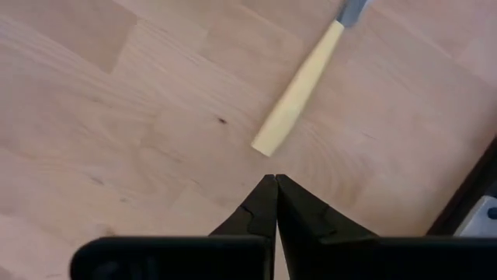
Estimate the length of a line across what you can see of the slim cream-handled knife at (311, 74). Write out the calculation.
True span ≈ 1.6 cm
Edge pixels: (300, 67), (318, 79)
Span in the image = √((318 - 300)² + (79 - 67)²) = 22 px
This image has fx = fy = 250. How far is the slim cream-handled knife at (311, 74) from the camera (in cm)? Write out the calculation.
Depth = focal length × true span / span in the image = 250 × 1.6 / 22 = 18.2 cm
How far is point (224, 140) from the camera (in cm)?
19.8
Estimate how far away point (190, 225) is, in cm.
20.6
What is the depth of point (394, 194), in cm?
20.4
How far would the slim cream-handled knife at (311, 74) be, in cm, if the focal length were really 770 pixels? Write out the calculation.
Depth = focal length × true span / span in the image = 770 × 1.6 / 22 = 56.0 cm
